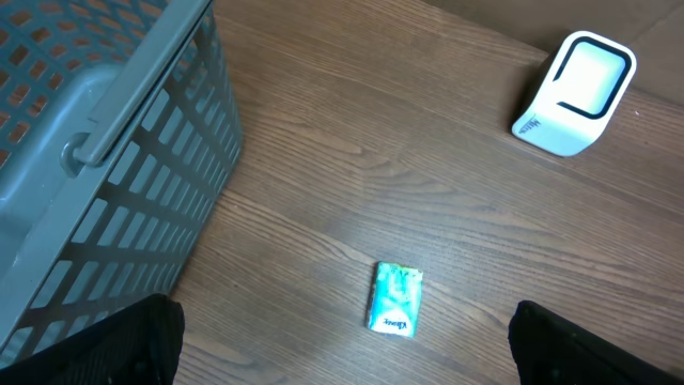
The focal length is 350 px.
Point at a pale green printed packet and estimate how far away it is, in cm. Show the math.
Pixel: (398, 288)
Edges: (390, 333), (400, 265)
Size in pixels = sqrt((400 - 390)^2 + (333 - 265)^2) = 69 px
Physical size: about 7.4 cm
Distance = focal length * physical size / size in pixels = 350 * 7.4 / 69 = 37.5 cm
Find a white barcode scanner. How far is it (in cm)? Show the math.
Pixel: (561, 123)
Edges: (543, 77), (612, 113)
Size in pixels = sqrt((612 - 543)^2 + (113 - 77)^2) = 78 px
Physical size: about 9.0 cm
Distance = focal length * physical size / size in pixels = 350 * 9.0 / 78 = 40.4 cm
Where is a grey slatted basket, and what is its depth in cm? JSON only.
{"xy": [122, 133], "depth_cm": 16.2}
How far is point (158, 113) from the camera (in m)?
0.211
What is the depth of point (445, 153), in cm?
45.8
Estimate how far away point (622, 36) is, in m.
0.442
